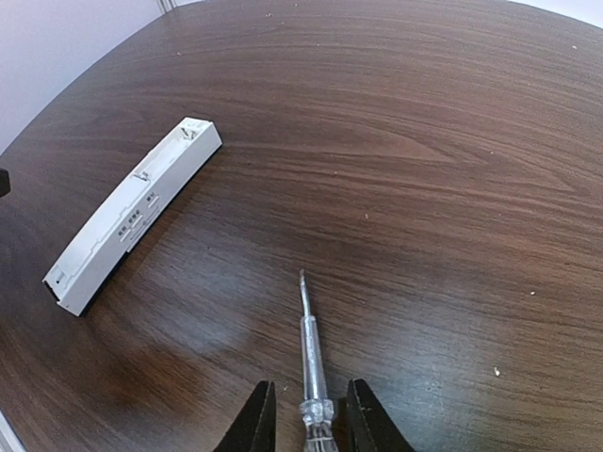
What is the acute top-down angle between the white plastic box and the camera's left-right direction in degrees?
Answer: 59
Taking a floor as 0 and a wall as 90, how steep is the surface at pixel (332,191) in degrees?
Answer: 0
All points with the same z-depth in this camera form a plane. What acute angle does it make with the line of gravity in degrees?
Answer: 54
